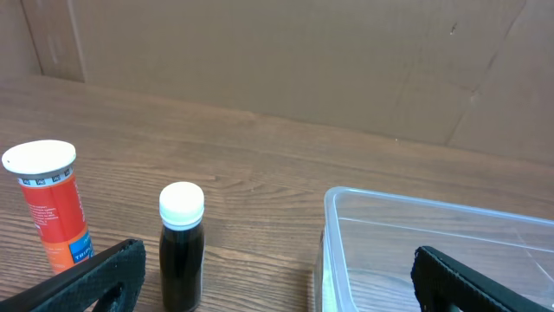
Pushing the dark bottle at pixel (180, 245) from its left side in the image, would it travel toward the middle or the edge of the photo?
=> the middle
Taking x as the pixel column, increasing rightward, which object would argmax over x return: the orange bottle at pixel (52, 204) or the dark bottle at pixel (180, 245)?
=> the dark bottle
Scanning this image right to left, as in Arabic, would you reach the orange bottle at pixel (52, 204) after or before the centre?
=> after
